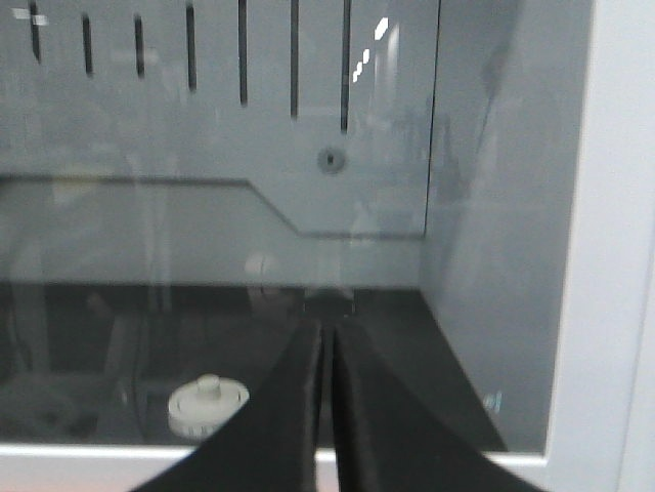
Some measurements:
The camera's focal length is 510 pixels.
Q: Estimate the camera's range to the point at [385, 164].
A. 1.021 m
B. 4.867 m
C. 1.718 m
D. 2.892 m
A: A. 1.021 m
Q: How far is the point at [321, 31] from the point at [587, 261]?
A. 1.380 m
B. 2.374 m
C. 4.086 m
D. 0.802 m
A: D. 0.802 m
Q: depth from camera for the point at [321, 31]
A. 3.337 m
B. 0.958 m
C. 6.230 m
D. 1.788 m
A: B. 0.958 m
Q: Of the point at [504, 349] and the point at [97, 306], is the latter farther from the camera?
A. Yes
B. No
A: A. Yes
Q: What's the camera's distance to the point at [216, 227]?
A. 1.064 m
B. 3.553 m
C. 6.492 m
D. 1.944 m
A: A. 1.064 m
